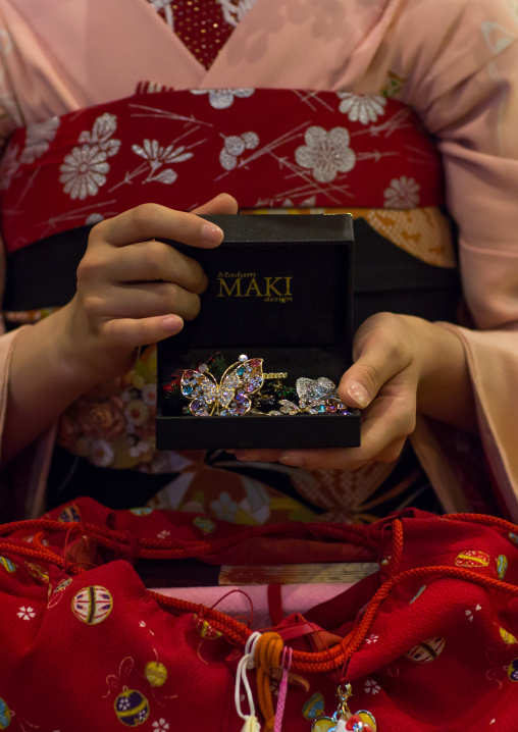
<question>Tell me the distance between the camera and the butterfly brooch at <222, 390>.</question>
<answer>About 49.9 cm</answer>
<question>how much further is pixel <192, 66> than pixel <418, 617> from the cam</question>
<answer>About 11.8 cm</answer>
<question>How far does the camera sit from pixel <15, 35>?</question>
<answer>About 56.0 cm</answer>
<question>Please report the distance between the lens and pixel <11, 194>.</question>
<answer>About 57.6 cm</answer>
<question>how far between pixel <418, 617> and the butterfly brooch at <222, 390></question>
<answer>About 15.0 cm</answer>
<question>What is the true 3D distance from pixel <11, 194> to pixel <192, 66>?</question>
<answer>About 13.3 cm</answer>
